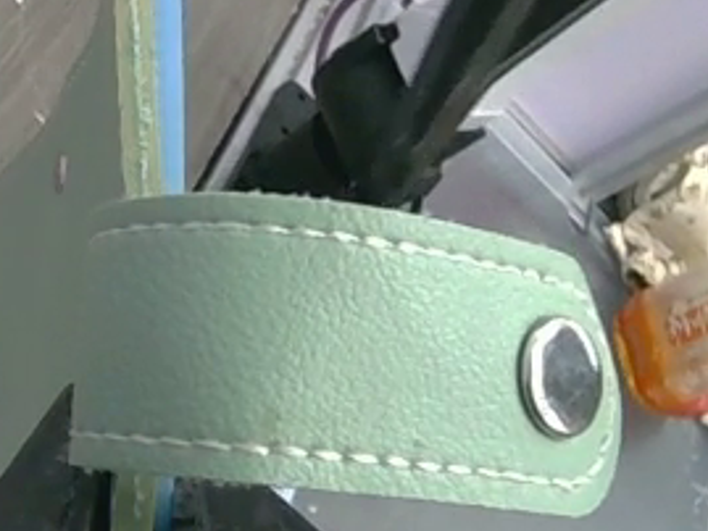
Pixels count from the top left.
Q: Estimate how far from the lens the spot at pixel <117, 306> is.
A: Roughly 8.8 cm
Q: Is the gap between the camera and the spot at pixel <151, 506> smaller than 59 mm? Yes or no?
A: No
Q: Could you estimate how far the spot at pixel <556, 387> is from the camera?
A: Roughly 9.2 cm
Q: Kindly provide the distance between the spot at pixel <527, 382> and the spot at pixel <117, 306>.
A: Roughly 3.2 cm
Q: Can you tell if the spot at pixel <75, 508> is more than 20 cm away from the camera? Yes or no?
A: No
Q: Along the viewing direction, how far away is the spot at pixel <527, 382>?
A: Roughly 9.0 cm
